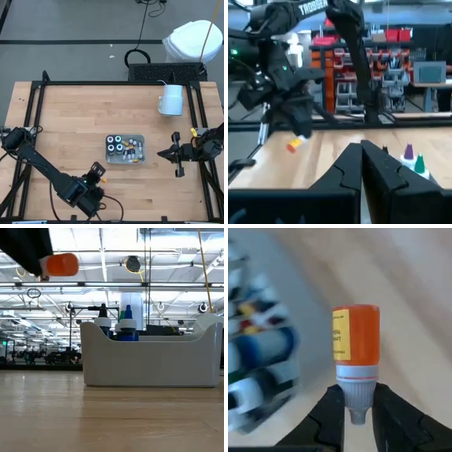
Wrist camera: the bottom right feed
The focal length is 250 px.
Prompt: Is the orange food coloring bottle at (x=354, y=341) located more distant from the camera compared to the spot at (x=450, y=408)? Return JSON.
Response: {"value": false}

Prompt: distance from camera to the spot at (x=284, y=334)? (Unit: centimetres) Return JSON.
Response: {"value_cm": 25.9}

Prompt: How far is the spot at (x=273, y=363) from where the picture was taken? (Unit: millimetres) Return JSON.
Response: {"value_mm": 244}

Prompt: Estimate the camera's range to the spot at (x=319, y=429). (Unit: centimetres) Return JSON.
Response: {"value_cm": 6.5}

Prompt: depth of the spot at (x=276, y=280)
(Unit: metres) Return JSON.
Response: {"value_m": 0.224}

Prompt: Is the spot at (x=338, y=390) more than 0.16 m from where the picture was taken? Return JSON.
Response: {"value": false}

